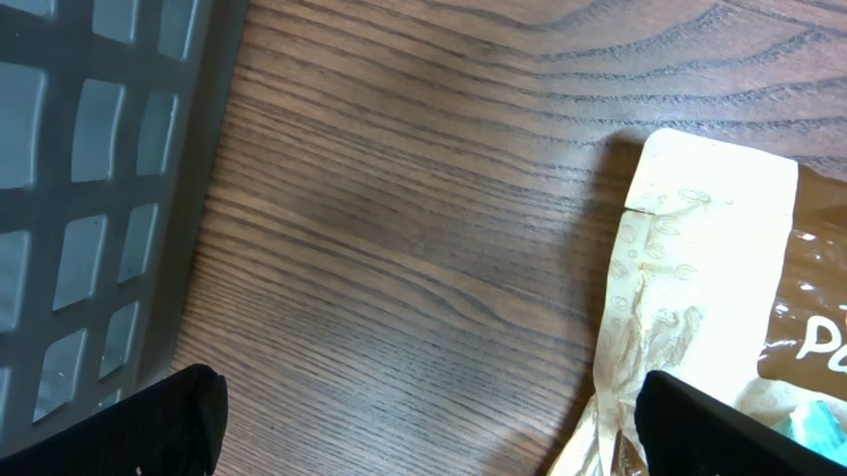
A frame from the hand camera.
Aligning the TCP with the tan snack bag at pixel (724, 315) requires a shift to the right.
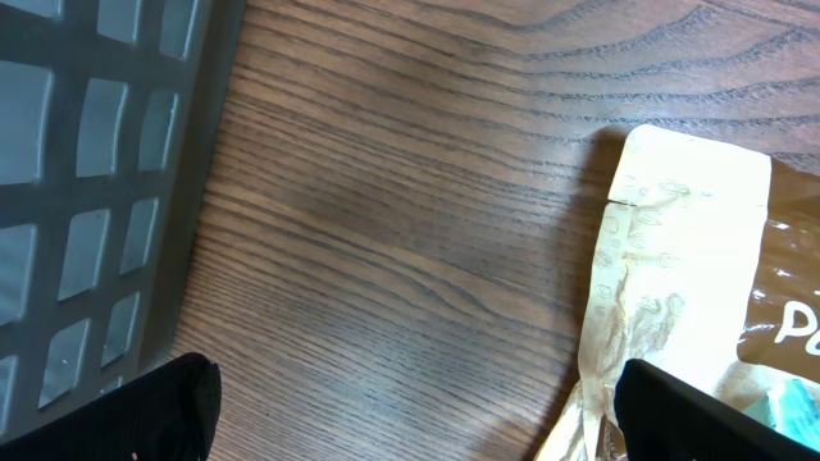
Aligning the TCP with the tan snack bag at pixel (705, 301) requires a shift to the right.
